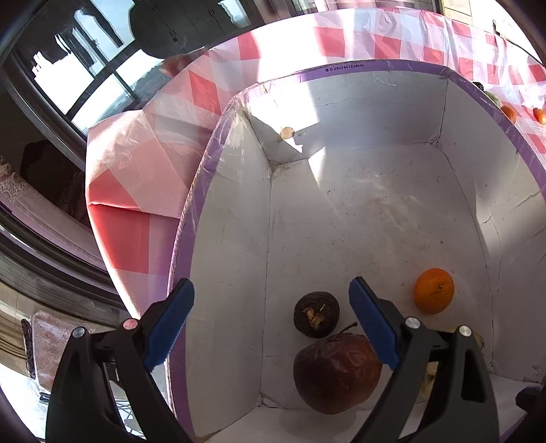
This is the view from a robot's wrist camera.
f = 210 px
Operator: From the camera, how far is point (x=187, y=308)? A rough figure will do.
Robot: 10 centimetres
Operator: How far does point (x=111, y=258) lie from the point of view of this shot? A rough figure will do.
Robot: 9 centimetres
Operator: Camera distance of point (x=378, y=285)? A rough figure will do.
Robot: 17 centimetres
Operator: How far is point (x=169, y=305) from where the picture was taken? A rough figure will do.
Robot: 8 centimetres
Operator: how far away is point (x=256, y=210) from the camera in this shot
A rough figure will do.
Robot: 22 centimetres
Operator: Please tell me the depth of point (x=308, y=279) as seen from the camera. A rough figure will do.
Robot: 20 centimetres
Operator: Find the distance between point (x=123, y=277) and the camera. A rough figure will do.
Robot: 9 centimetres
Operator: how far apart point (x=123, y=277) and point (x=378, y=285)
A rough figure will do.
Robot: 20 centimetres
